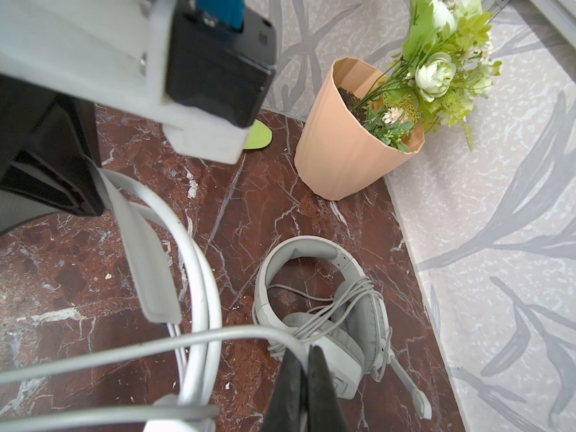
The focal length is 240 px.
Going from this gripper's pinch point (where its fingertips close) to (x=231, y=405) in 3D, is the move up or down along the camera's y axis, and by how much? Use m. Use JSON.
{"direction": "down", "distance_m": 0.163}

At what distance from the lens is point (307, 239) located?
0.394 meters

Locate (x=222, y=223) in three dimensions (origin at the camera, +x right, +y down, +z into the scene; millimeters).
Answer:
(-102, 11, 392)

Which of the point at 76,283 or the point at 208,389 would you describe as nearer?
the point at 208,389

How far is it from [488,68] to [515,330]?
1.327 feet

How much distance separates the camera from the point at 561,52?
37.6 cm

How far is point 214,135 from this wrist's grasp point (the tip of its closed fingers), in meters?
0.086

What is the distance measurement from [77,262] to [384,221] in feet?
1.791

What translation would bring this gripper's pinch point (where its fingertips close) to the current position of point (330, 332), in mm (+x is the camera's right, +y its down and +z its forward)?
(47, 77, 190)

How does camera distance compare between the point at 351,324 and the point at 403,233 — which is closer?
the point at 351,324

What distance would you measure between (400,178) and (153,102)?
66.2 cm

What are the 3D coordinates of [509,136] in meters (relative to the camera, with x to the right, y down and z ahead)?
(0.412, -0.137, 0.429)

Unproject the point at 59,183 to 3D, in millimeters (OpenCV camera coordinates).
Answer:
(-106, -14, 119)

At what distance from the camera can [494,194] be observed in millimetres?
444

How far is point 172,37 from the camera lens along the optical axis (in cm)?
6.8

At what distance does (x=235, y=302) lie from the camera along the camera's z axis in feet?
1.144

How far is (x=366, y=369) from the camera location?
1.008ft

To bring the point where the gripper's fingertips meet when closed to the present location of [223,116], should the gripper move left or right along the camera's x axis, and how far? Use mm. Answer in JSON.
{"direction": "left", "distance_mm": 27}

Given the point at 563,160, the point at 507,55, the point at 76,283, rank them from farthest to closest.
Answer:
1. the point at 507,55
2. the point at 563,160
3. the point at 76,283

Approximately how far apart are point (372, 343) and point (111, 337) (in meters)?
0.305

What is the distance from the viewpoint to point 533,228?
0.389m

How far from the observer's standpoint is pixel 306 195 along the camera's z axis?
0.494 m

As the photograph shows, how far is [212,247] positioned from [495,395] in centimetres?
54.9

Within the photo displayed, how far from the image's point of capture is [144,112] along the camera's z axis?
0.081 metres

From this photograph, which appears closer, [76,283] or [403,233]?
[76,283]

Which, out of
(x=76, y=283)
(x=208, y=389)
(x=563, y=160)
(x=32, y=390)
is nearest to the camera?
(x=208, y=389)

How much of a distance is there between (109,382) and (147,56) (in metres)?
0.317
